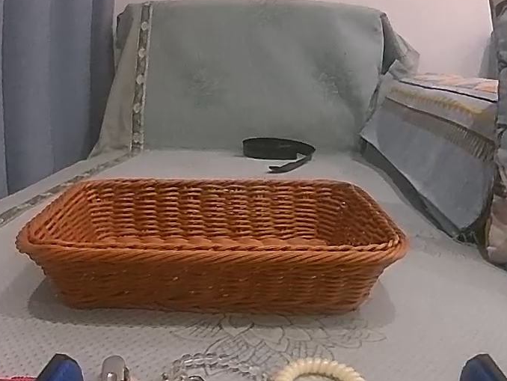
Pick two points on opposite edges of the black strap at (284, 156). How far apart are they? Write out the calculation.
True size: about 16.9 cm
Endpoints: (243, 153), (310, 158)
Apparent size = sqrt((310 - 243)^2 + (158 - 153)^2) = 67 px
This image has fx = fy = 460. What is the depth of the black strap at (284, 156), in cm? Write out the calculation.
Depth = focal length * true size / apparent size = 460 * 16.9 / 67 = 116.0 cm
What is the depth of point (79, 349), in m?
0.29
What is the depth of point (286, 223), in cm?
47.7
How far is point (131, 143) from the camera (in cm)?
124.1
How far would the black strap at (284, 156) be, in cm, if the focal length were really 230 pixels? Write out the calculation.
Depth = focal length * true size / apparent size = 230 * 16.9 / 67 = 58.0 cm
